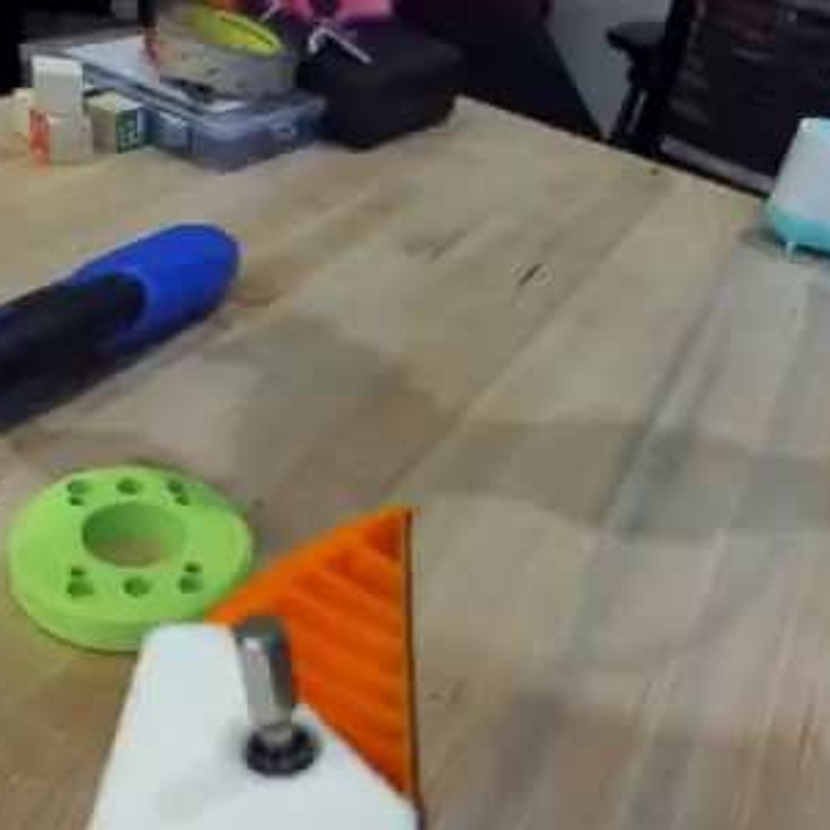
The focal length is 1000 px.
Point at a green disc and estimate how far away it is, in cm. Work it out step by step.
Location: (127, 537)
Edges: (19, 605), (224, 499)
Size in pixels = sqrt((224 - 19)^2 + (605 - 499)^2) = 231 px
True size ≈ 8.6 cm
Distance from the camera = focal length * true size / size in pixels = 1000 * 8.6 / 231 = 37.2 cm
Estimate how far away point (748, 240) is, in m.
0.819
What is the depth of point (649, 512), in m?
0.487
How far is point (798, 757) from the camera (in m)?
0.380
